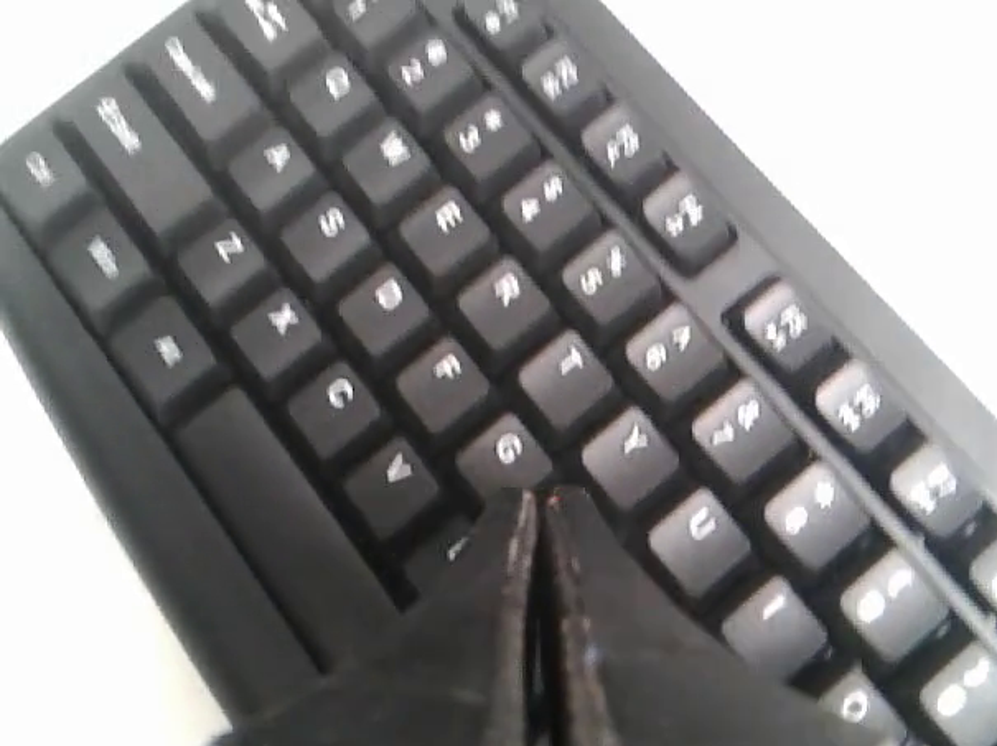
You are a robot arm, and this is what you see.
[request] Would you say the keyboard @ (x=356, y=267) is less than 3 centimetres from the gripper's fingertips?
A. Yes
B. No
[reply] B. No
